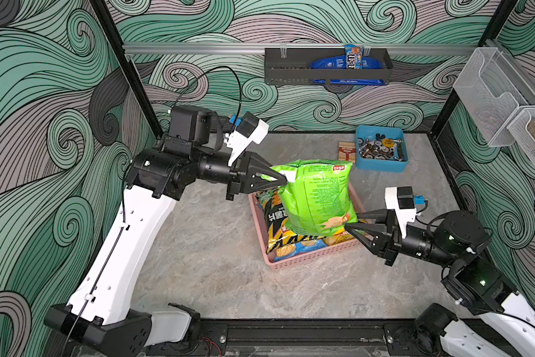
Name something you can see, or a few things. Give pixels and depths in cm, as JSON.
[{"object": "blue potato chips bag", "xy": [303, 248], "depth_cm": 86.6}, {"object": "blue cookie package", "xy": [333, 62], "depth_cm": 94.7}, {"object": "small blue snack pack", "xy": [353, 54], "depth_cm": 92.6}]
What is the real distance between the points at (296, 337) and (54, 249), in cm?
64.6
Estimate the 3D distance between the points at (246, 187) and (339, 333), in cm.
52.1
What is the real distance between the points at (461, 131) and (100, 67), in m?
1.272
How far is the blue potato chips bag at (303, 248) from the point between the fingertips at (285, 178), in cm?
40.5
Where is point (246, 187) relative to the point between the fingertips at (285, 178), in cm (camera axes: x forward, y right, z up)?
-1.2, -7.0, -1.6
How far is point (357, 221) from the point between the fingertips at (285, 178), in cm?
17.2
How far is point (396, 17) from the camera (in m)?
0.912
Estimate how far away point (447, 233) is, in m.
0.476
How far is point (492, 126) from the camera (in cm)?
82.6
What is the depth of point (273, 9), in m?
0.899
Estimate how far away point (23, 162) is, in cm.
62.8
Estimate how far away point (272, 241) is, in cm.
80.5
